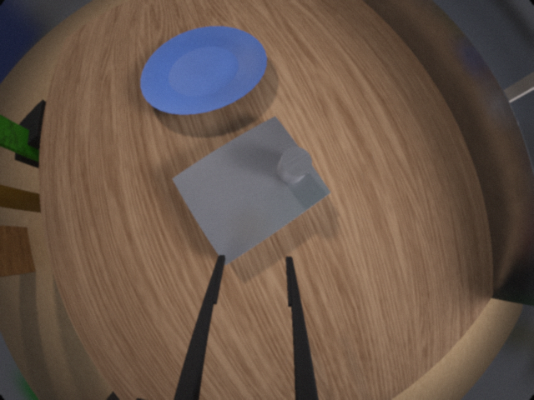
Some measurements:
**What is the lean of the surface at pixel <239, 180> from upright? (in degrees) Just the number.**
90

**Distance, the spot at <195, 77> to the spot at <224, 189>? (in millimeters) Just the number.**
190

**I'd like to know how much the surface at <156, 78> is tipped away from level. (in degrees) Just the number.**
24

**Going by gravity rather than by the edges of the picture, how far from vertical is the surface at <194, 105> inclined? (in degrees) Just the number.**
65

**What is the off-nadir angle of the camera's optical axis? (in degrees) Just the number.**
9

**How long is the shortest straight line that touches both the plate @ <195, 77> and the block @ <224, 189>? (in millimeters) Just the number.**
47

